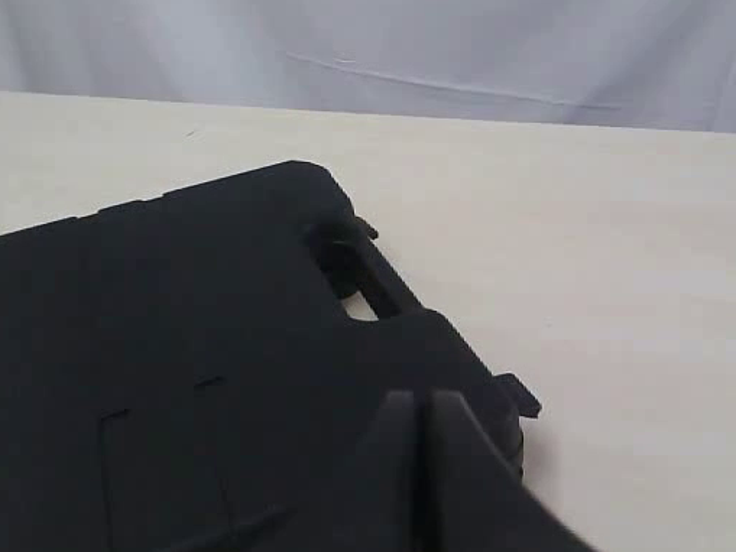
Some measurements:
> How much distance separates the camera from point column 642, row 12? I need it in millimeters.
918 mm from the camera.
> How much distance separates the camera from the toolbox near column 158, row 351? I need it in millimeters.
325 mm from the camera.
> How much distance separates the camera from point column 593, row 389? I need it in millimeters.
368 mm from the camera.
> How much distance separates the camera from point column 616, row 487? I need it in millimeters.
318 mm from the camera.
> How much distance separates the camera from point column 501, row 468? I need it in millimeters.
89 mm from the camera.
